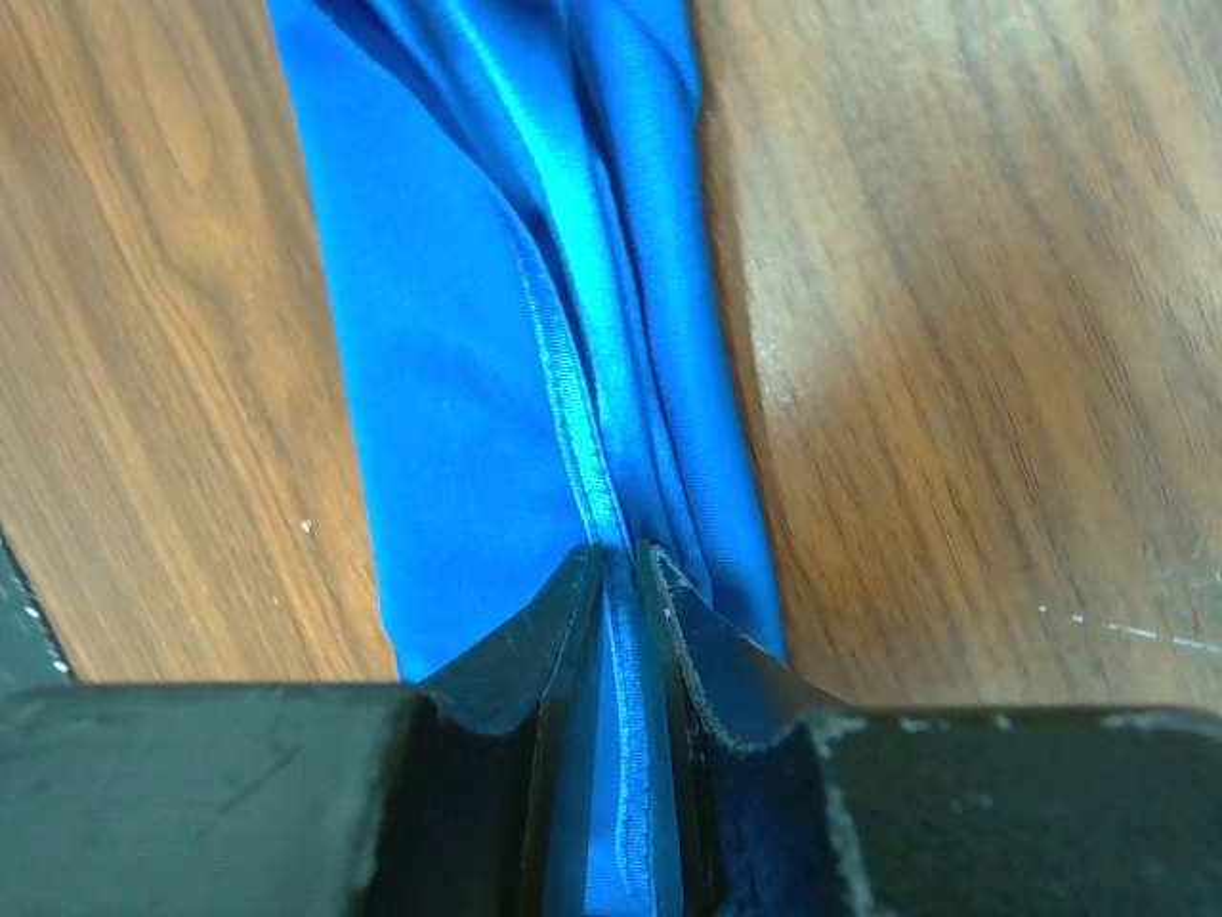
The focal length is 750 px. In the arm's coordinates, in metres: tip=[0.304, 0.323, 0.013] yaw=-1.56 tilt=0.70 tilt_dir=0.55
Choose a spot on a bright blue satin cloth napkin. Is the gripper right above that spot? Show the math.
Bright blue satin cloth napkin: at (503, 163)
Where the gripper would land: (619, 560)
Offset right in the image ≈ -0.020 m
Offset up in the image ≈ 0.074 m
Image right, in the arm's axes = (cos(yaw), sin(yaw)) = (cos(-1.56), sin(-1.56)) = (0.011, -1.000)
Image up, in the arm's axes = (-sin(yaw), cos(yaw)) = (1.000, 0.011)
Move = offset right · image right + offset up · image up = -0.020 · (0.011, -1.000) + 0.074 · (1.000, 0.011) = (0.074, 0.021) m
Target = tip + move = (0.304, 0.323) + (0.074, 0.021) = (0.378, 0.344) m
Length of the move = √(0.074² + 0.021²) = 0.077 m
Lined up (within 0.02 m)? 0.077 ≥ 0.02, so no
